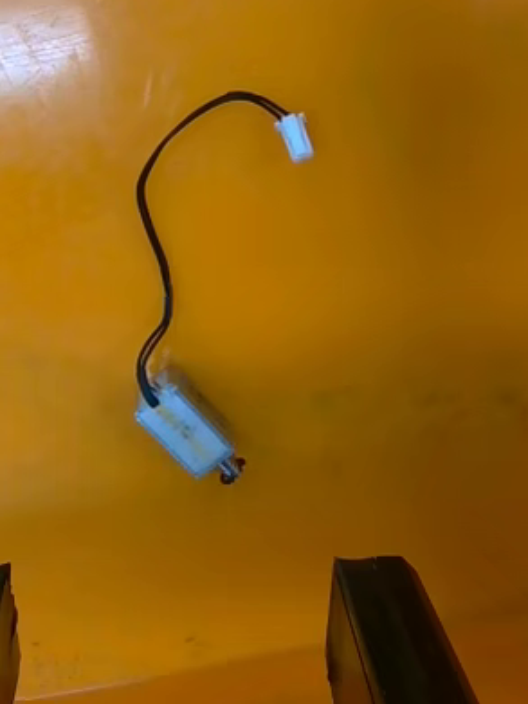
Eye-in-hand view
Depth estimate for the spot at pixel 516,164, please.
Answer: Approximately 14.9 cm
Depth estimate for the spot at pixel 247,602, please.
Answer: Approximately 18.2 cm
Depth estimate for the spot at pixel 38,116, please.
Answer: Approximately 13.1 cm
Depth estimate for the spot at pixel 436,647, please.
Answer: Approximately 9.1 cm
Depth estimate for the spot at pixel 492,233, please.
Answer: Approximately 15.4 cm
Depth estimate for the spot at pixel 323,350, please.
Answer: Approximately 15.9 cm
